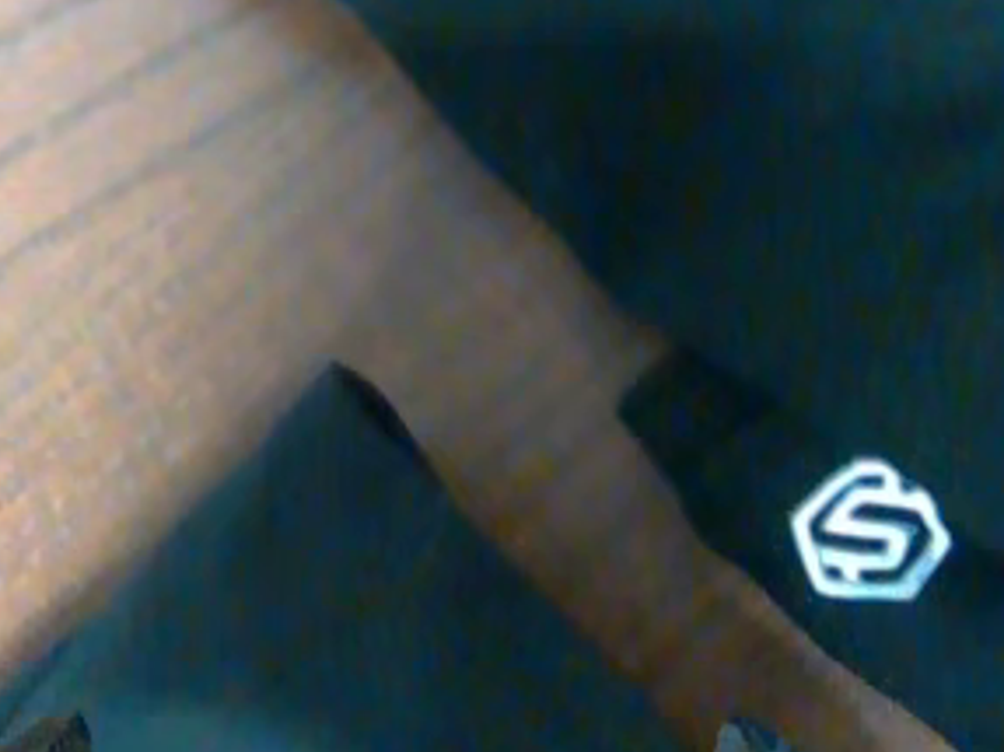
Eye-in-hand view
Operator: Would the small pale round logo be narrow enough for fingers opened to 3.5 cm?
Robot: yes
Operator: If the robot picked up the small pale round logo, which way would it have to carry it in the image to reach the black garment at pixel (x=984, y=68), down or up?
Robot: up
